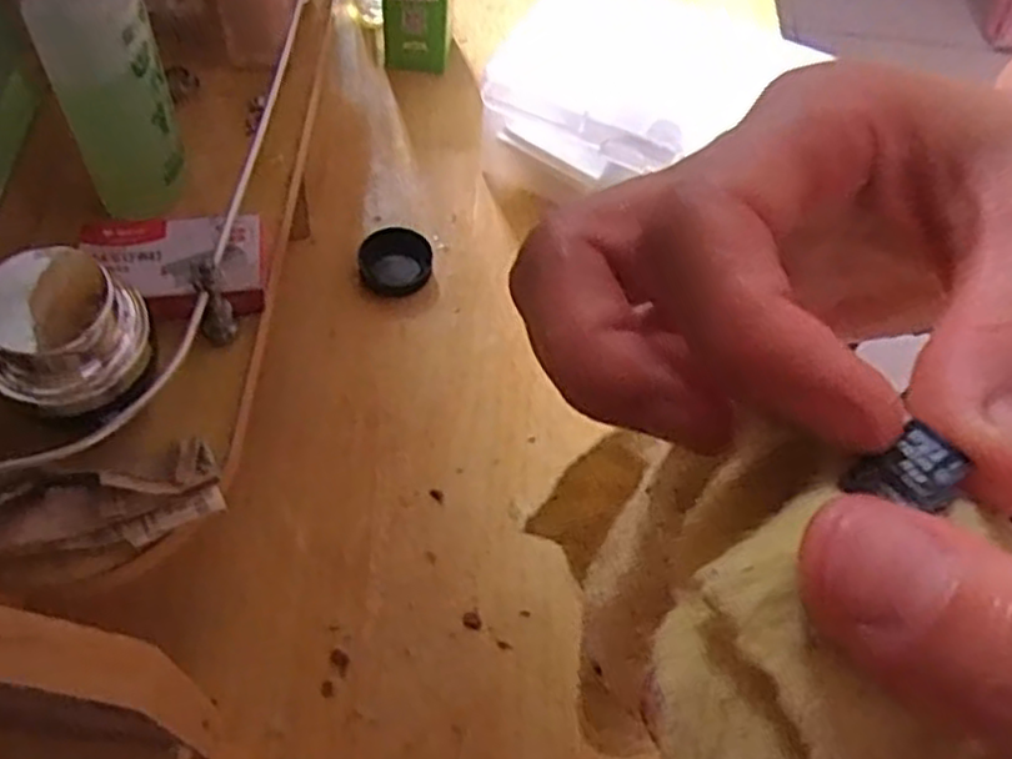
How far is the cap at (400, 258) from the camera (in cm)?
46.5
